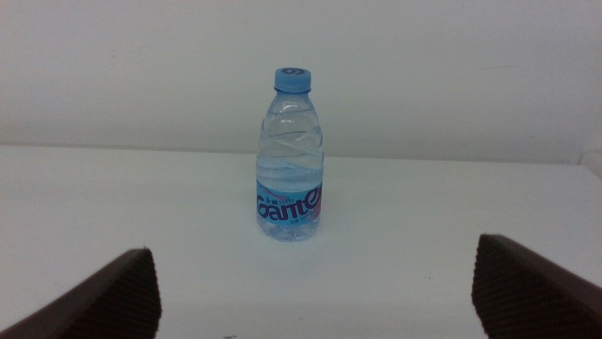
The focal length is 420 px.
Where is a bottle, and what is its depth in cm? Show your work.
Pixel: (289, 153)
Edge pixels: (257, 154), (323, 154)
Span in pixels = 323 - 257 = 66 px
Real span ≈ 6.3 cm
Distance = focal length * real span / span in pixels = 420 * 6.3 / 66 = 40.1 cm
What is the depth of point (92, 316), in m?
0.087
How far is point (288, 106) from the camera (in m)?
0.380
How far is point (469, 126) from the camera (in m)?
0.660
